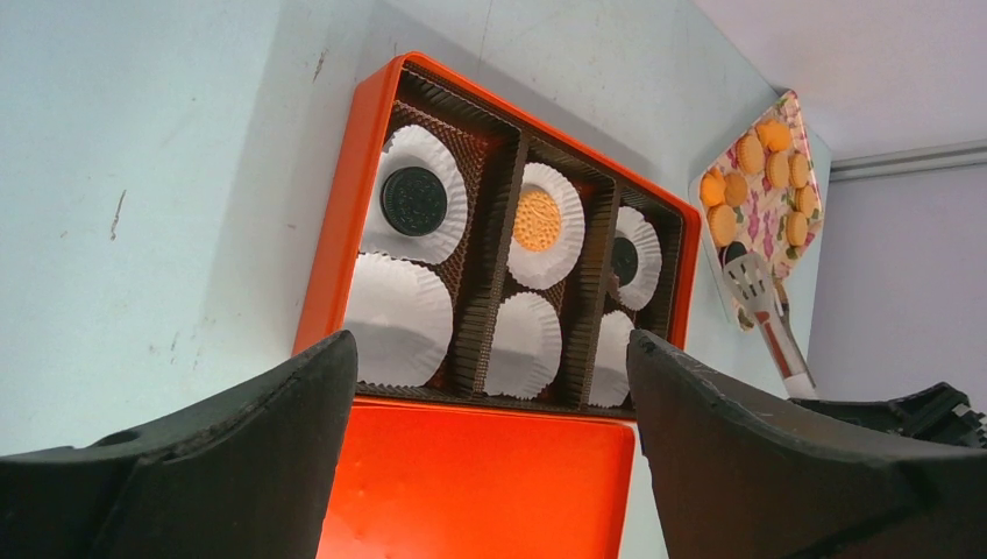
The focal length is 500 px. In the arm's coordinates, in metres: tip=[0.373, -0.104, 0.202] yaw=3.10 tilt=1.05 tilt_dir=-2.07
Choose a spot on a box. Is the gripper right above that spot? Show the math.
Box: pixel (362, 210)
Where the gripper would land: (314, 315)
Gap right in the image ~ 0.018 m
Gap up in the image ~ 0.057 m
Image right, in the arm's axes = (cos(yaw), sin(yaw)) = (cos(3.10), sin(3.10)) = (-0.999, 0.042)
Image up, in the arm's axes = (-sin(yaw), cos(yaw)) = (-0.042, -0.999)
Move = gap right * image right + gap up * image up = 0.018 * (-0.999, 0.042) + 0.057 * (-0.042, -0.999) = (-0.020, -0.056) m
Goal = tip + move = (0.373, -0.104) + (-0.020, -0.056) = (0.353, -0.160) m
Length of the move = sqrt((-0.020)**2 + (-0.056)**2) = 0.059 m
Lined up (within 0.02 m)? 0.059 >= 0.02, so no
